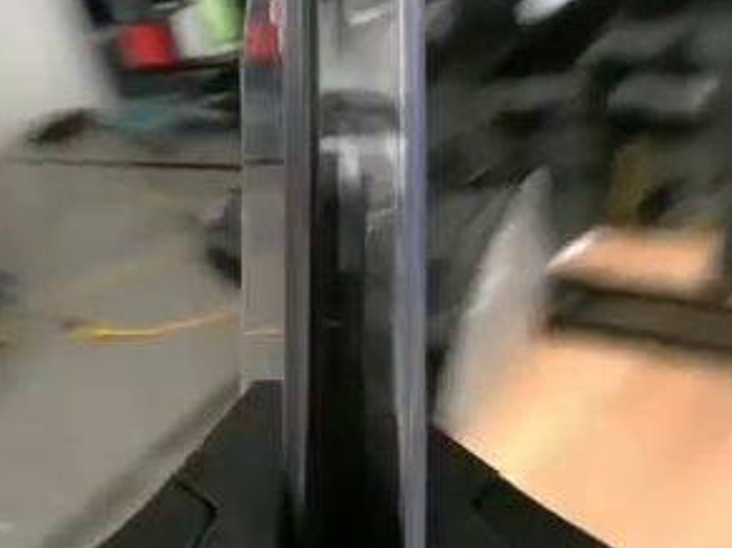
Measure the straight-line distance from pixel <162, 350> to pixel <194, 43>. Use centimetres. Roughly is fine. Answer in a sentence. Answer: A string stretched from pixel <162, 350> to pixel <194, 43> would measure 109 centimeters.
I need to know which of pixel <162, 350> and pixel <194, 509> is farther from the camera. Answer in a sentence. Answer: From the camera's viewpoint, the farther of pixel <162, 350> and pixel <194, 509> is pixel <162, 350>.
Tell me: pixel <207, 493> or pixel <456, 358>, which is nearer the camera? Answer in a sentence. Answer: Between pixel <207, 493> and pixel <456, 358>, the lens is nearest to pixel <207, 493>.
